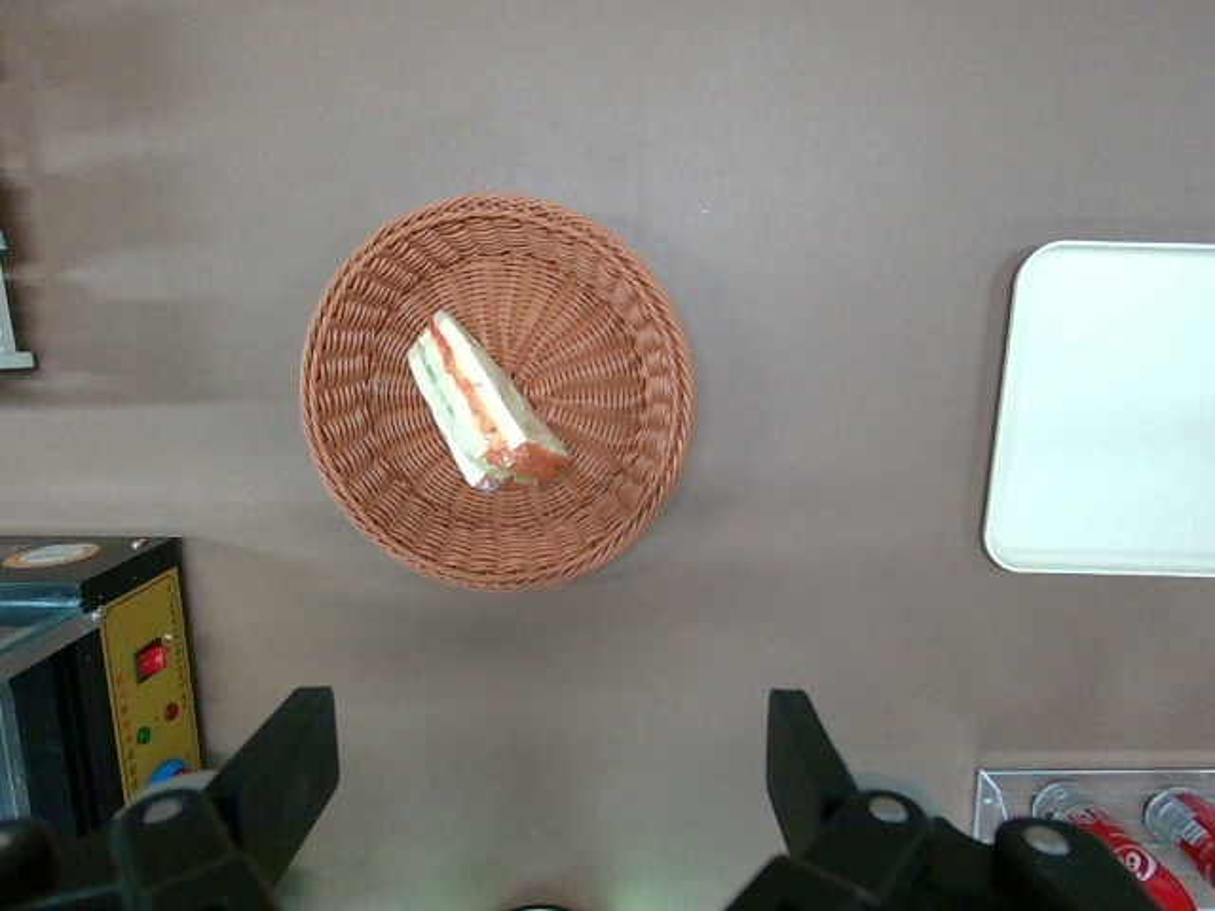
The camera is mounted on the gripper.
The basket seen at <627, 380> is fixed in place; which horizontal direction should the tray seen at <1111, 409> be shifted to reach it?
left
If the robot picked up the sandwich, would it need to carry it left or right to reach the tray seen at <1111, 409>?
right
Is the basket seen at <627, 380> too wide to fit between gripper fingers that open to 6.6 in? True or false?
true
